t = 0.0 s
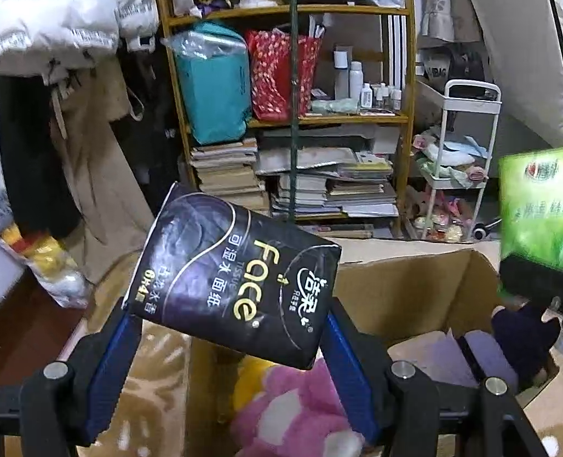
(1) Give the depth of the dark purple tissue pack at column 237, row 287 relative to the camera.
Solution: 10.1 cm
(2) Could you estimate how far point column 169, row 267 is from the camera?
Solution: 9.7 cm
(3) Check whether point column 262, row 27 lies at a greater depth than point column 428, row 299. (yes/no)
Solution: Yes
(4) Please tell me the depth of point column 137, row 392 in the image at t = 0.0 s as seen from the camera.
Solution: 28.8 cm
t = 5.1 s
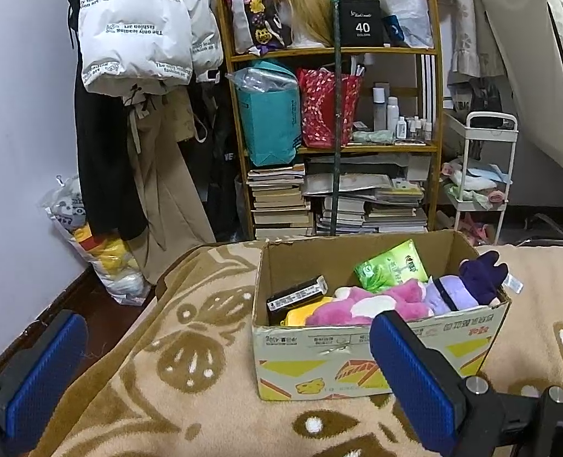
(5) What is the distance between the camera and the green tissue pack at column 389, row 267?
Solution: 36.7 cm
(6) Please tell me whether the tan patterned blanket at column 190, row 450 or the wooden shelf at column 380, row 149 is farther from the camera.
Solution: The wooden shelf
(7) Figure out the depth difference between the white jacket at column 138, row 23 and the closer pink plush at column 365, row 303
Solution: 30.7 cm
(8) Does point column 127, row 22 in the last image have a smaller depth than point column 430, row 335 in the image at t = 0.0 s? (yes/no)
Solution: No
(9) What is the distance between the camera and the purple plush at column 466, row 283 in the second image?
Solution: 29.1 cm
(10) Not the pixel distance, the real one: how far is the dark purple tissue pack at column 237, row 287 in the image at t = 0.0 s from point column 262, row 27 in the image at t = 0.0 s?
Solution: 91.3 cm
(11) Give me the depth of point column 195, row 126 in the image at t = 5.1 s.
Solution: 111.7 cm
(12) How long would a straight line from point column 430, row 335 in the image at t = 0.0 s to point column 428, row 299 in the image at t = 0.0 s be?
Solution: 4.2 cm
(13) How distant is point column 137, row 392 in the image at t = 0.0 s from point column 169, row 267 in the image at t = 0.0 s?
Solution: 26.7 cm
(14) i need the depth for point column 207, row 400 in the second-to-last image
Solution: 21.3 cm
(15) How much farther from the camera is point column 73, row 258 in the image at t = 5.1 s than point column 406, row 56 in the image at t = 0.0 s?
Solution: 24.5 cm
